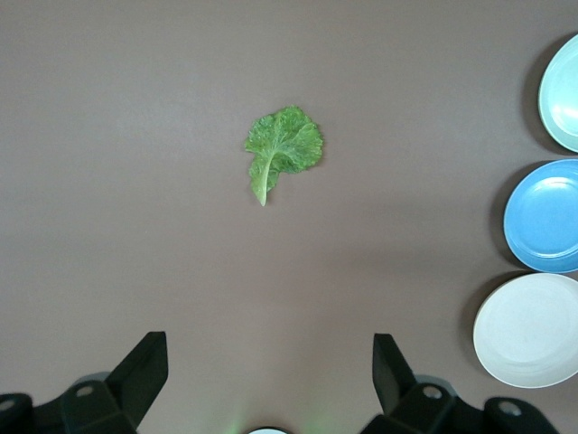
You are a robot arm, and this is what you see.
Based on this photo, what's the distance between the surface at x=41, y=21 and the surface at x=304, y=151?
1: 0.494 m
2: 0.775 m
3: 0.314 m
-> 1: 0.494 m
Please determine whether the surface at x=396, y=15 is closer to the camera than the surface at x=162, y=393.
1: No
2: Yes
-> 2: Yes
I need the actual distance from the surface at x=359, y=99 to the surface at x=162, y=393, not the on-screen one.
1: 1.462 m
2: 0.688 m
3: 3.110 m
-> 2: 0.688 m
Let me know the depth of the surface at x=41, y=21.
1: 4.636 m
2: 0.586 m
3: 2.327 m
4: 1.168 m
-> 2: 0.586 m
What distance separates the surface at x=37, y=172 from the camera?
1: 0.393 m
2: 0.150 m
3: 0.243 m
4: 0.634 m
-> 4: 0.634 m
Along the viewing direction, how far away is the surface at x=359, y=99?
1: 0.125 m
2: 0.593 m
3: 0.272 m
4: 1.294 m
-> 2: 0.593 m
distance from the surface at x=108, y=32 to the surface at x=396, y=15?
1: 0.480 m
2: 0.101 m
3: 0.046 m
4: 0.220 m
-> 1: 0.480 m
